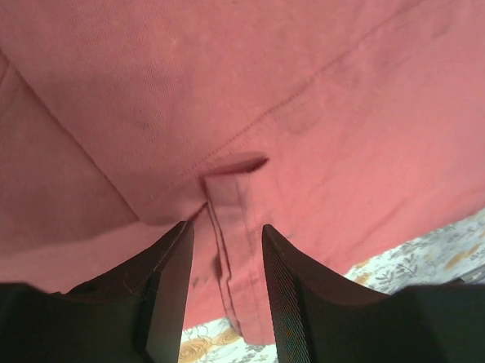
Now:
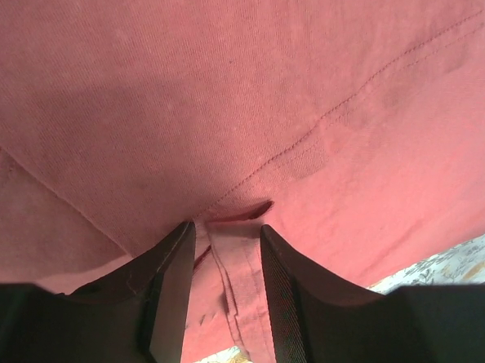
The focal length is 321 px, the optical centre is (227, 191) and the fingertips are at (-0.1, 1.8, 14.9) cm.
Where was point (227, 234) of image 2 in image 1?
[224, 188]
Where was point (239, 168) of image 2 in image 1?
[238, 117]
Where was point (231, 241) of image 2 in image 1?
[228, 197]
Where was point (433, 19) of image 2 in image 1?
out of view
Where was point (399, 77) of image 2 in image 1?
[390, 39]
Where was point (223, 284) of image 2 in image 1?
[217, 245]
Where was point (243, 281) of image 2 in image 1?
[238, 241]
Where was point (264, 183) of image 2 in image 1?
[261, 136]
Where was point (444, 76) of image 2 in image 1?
[431, 42]
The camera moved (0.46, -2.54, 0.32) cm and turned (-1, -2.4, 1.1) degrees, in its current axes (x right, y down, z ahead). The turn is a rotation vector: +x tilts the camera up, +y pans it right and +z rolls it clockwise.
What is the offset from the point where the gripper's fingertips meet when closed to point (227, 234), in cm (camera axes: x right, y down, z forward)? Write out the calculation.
Match in image 1: (224, 188)
Lens distortion: small
Corrected for the turn = (224, 188) rotated by (1, 2.4, -1.1) degrees = (237, 182)
Parallax in y = 182 - 234 = -52 px
Pixels from centre = 182 - 191 = -9 px
Depth = (focal length * move down - pixels from centre * move ahead) / parallax = (321 * (-2.54) - (-9) * 0.32) / (-52) = (-815.34 - (-2.88)) / (-52) = -812.46 / (-52) = 15.6 cm
Right of the camera = (x - centre x) * depth / focal length = (227 - 227) * 15.6 / 321 = 0.0 cm
Down from the camera = (y - centre y) * depth / focal length = (234 - 191) * 15.6 / 321 = 2.1 cm
Offset = (right, down, depth) - fingertips = (0.0, 2.1, 15.6) - (-0.1, 1.8, 14.9) = (0.1, 0.3, 0.7) cm
Is that point where the fingertips would close? yes
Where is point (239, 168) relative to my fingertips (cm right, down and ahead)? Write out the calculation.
Match in image 1: (238, 117)
Lens distortion: small
Corrected for the turn = (238, 117) rotated by (1, 2.4, -1.1) degrees = (250, 111)
Parallax in y = 111 - 168 = -57 px
Pixels from centre = 111 - 191 = -80 px
Depth = (focal length * move down - pixels from centre * move ahead) / parallax = (321 * (-2.54) - (-80) * 0.32) / (-57) = (-815.34 - (-25.6)) / (-57) = -789.74 / (-57) = 13.9 cm
Right of the camera = (x - centre x) * depth / focal length = (239 - 227) * 13.9 / 321 = 0.5 cm
Down from the camera = (y - centre y) * depth / focal length = (168 - 191) * 13.9 / 321 = -1.0 cm
Offset = (right, down, depth) - fingertips = (0.5, -1.0, 13.9) - (-0.1, 1.8, 14.9) = (0.6, -2.8, -1.0) cm
Is that point where the fingertips would close? no
